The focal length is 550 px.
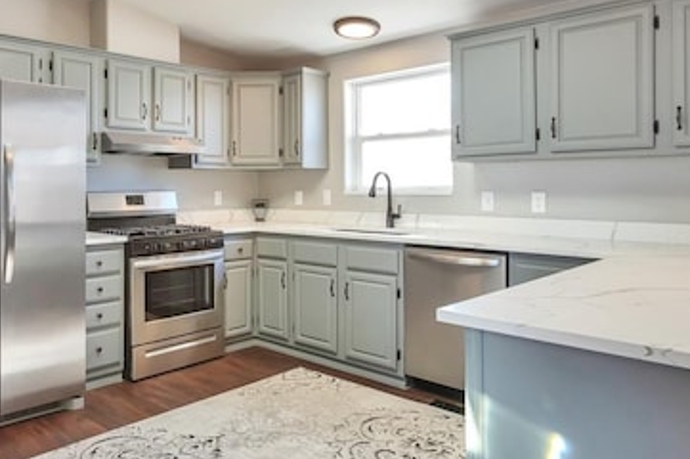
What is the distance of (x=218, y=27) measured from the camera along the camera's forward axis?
4.16 metres

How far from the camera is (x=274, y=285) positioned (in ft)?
13.7

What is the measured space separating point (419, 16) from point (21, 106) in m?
2.63

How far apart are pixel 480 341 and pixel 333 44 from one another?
3449 millimetres

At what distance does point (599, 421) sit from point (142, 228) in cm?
323

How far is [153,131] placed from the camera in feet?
12.6

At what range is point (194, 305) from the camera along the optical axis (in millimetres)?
3753

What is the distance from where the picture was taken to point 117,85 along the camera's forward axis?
11.7ft

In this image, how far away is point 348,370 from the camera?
3.85 m

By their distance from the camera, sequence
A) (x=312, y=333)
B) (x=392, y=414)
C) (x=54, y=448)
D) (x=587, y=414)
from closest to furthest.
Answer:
(x=587, y=414) → (x=54, y=448) → (x=392, y=414) → (x=312, y=333)

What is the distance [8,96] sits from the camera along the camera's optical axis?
253 cm

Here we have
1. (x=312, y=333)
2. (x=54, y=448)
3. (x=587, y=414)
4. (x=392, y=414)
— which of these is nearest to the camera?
(x=587, y=414)

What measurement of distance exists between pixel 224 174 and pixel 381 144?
55.0 inches

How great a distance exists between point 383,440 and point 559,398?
1.61 m

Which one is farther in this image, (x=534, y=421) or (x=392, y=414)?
(x=392, y=414)

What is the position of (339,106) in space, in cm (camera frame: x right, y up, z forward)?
(-7, 105, 459)

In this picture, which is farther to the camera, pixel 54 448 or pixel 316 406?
pixel 316 406

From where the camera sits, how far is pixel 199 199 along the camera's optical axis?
180 inches

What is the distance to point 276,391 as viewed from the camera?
133 inches

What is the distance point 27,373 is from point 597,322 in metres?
2.69

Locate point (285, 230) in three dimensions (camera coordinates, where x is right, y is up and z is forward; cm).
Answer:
(-46, 0, 410)

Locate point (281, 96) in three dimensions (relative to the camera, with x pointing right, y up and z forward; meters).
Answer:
(-0.54, 1.13, 4.52)

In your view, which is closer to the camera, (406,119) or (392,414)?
(392,414)
